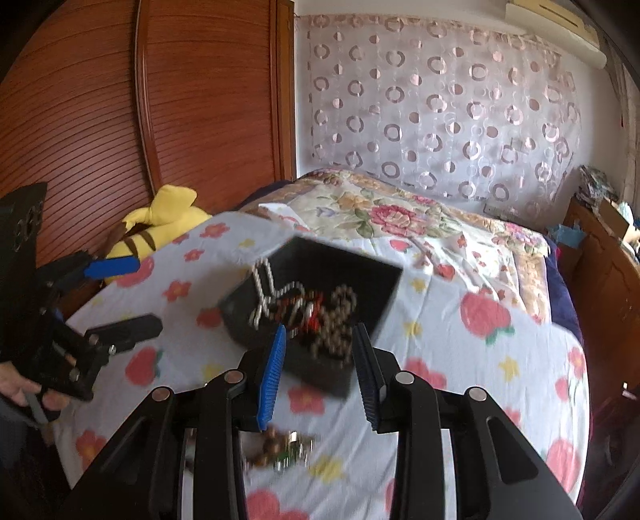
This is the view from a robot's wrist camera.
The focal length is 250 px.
Of pixel (280, 148) and pixel (229, 221), is the latter farther from the camera? (Y/N)

N

From where this photo was taken, how far away is pixel (309, 339)? No need to be exact.

About 0.2 m

Between pixel (309, 339) and pixel (229, 221), what's the distance? No need to be exact.

About 0.3 m

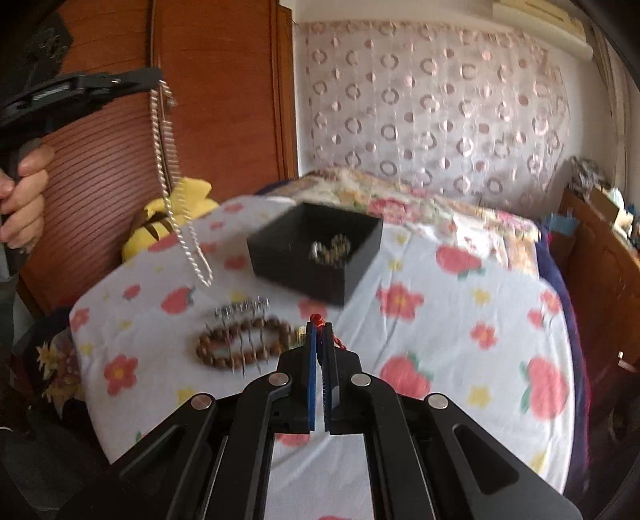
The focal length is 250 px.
Of pixel (307, 196) and pixel (463, 364), is the latter farther from the camera? (Y/N)

N

From where this photo was taken, how far away is pixel (188, 141)? No need to be exact.

About 0.8 m

Between pixel (355, 189) and pixel (354, 367), what's the distance? No need to be exact.

About 1.3 m

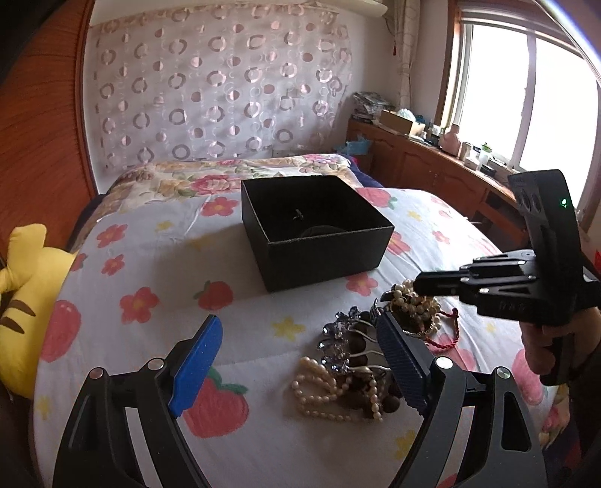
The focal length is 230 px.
Of pixel (337, 301) and pixel (116, 362), is the latter farther from the camera? (Y/N)

N

From where this photo was taken, how far away is pixel (409, 120)? No need to be exact.

About 1.4 m

Between pixel (168, 159) and pixel (409, 120), what's the distance? No need to be exact.

About 2.0 m

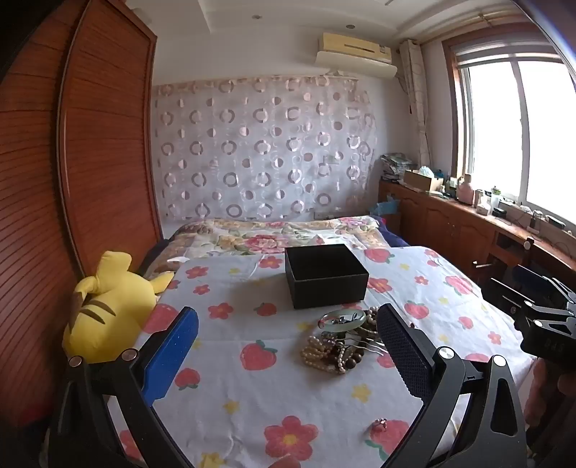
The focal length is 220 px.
Of pixel (315, 276) and pixel (442, 97), is the latter farther from the camera? (Y/N)

Y

From where this photo was taken, how far away is pixel (253, 188)? No need to be exact.

About 2.1 m

Between pixel (234, 104) and pixel (171, 370), what's the distance? No need to be exact.

About 2.3 m

